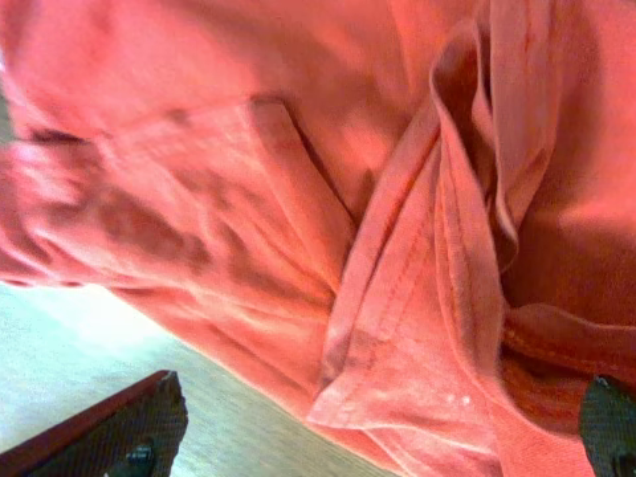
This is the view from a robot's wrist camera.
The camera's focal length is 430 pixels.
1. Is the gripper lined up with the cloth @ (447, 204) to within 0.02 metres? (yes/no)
No
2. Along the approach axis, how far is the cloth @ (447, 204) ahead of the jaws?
Looks like 5.3 centimetres.
